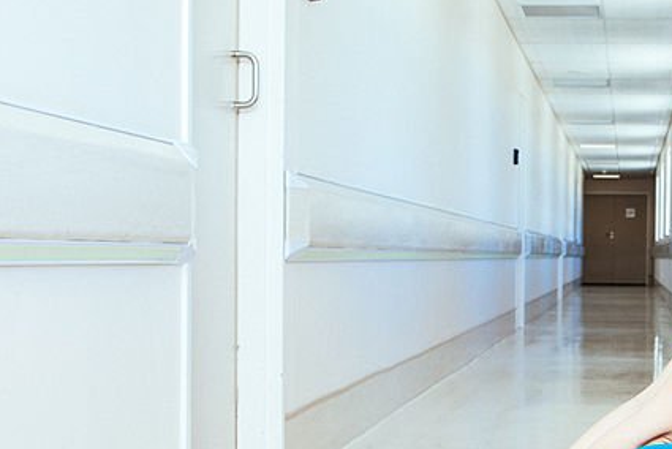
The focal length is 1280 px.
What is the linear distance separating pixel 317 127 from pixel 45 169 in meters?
2.14

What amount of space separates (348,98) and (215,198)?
1344 mm

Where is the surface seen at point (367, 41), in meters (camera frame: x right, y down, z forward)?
(0.14, -0.76, 5.42)

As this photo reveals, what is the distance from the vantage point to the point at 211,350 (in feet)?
12.4

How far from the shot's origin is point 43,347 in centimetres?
246

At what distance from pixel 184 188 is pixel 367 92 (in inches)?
94.9

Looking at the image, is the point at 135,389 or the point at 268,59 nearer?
the point at 135,389

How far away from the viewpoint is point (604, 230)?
31781mm

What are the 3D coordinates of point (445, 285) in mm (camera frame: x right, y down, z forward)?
(650, 362, 7641)

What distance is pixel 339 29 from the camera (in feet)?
16.0

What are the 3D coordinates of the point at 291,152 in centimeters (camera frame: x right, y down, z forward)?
(-13, -22, 407)

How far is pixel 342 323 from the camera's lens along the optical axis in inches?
193

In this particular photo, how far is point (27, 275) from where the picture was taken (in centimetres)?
240

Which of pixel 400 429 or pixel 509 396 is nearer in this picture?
pixel 400 429

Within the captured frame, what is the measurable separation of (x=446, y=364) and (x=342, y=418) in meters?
2.82

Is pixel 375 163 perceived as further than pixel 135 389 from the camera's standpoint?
Yes

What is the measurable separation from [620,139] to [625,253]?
11.3 m

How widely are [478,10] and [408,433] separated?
16.2 feet

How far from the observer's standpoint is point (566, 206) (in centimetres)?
2119

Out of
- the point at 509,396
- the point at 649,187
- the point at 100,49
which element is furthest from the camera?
the point at 649,187

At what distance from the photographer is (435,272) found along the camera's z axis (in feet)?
23.9

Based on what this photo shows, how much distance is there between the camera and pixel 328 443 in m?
4.61

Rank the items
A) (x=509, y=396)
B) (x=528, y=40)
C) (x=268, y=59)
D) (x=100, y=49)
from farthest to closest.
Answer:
(x=528, y=40)
(x=509, y=396)
(x=268, y=59)
(x=100, y=49)
